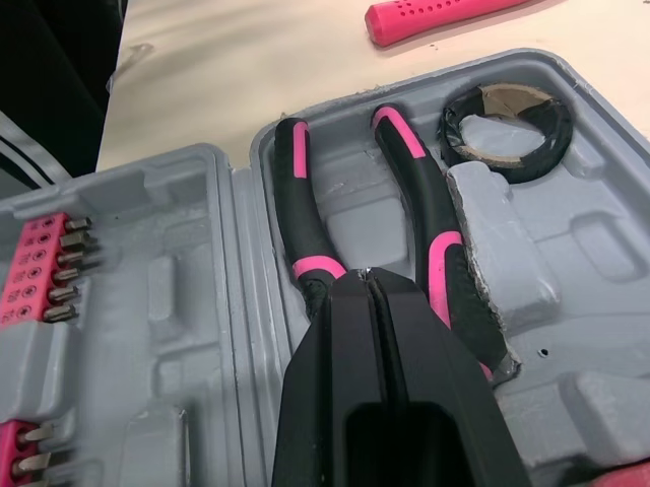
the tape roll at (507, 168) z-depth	14 cm
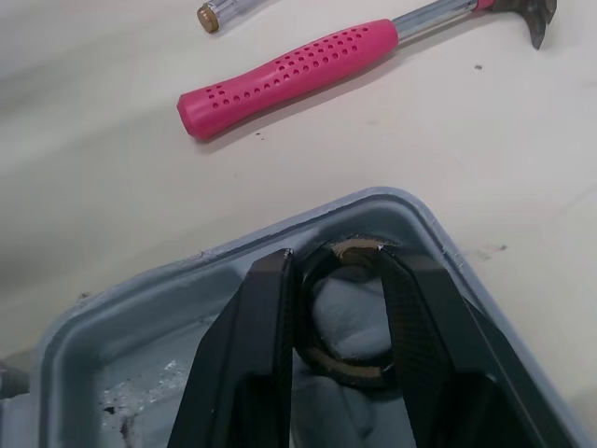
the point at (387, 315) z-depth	10 cm
